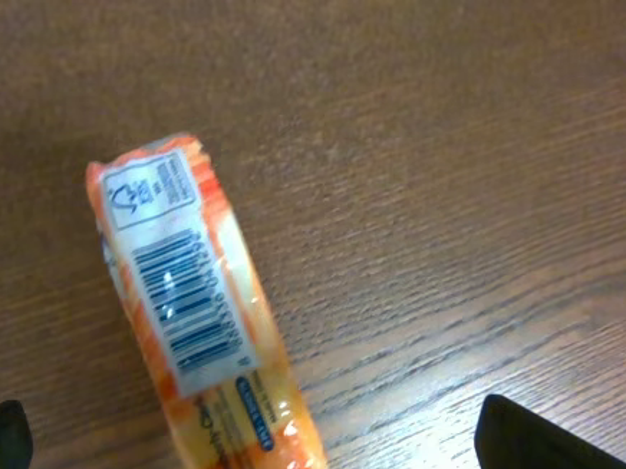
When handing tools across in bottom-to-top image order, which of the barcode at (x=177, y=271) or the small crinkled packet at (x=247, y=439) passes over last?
the barcode

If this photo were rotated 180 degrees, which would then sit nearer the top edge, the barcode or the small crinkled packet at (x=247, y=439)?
the small crinkled packet

